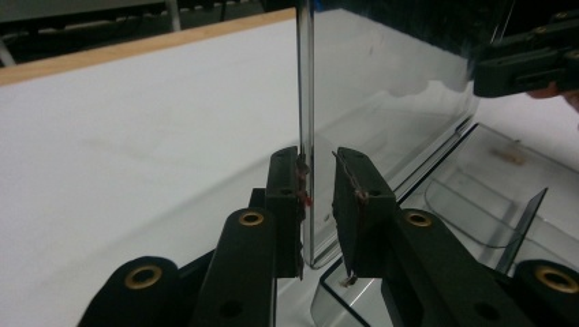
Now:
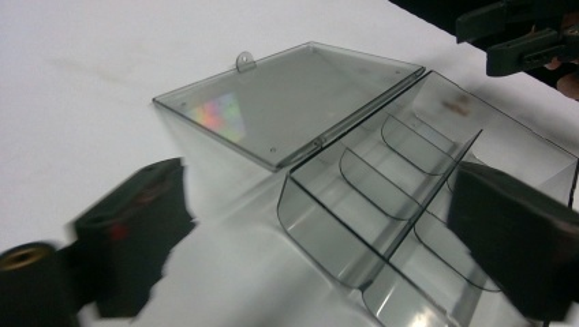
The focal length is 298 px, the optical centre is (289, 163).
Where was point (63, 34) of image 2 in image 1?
[99, 114]
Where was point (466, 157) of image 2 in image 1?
[529, 219]
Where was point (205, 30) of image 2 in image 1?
[232, 94]
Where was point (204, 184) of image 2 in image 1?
hidden
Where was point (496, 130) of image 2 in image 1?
[566, 189]
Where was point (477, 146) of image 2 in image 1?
[542, 206]
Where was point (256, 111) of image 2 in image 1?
hidden
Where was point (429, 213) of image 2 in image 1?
hidden
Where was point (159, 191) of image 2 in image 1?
on the gripper
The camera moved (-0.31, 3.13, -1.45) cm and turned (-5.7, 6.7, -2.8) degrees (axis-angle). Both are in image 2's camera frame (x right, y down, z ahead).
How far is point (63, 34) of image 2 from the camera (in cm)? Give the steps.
In image 1: (99, 114)
Lens distortion: small
Corrected for the turn = (99, 114) rotated by (5.7, -6.7, 2.8) degrees = (44, 66)
Shift in y = 66 - 34 = 32 px
Pixels from centre = 66 - 163 = -97 px
Depth = (focal length * move down - pixels from centre * move ahead) / shift = (298 * 3.13 - (-97) * (-1.45)) / 32 = (932.74 - 140.65) / 32 = 792.09 / 32 = 24.8 cm
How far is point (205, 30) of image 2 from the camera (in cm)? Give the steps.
In image 1: (232, 94)
Lens distortion: small
Corrected for the turn = (232, 94) rotated by (5.7, -6.7, 2.8) degrees = (197, 56)
Shift in y = 56 - 30 = 26 px
Pixels from centre = 56 - 163 = -107 px
Depth = (focal length * move down - pixels from centre * move ahead) / shift = (298 * 3.13 - (-107) * (-1.45)) / 26 = (932.74 - 155.15) / 26 = 777.59 / 26 = 29.9 cm
